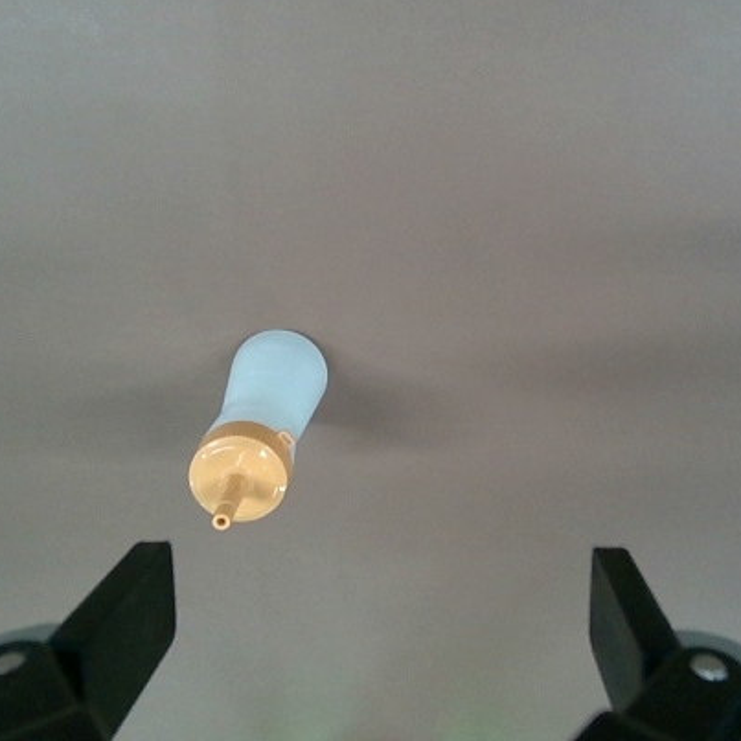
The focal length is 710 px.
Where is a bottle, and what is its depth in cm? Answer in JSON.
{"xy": [239, 469], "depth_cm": 37.8}
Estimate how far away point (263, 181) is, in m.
0.493
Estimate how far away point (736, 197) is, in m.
0.505
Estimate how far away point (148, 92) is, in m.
0.474
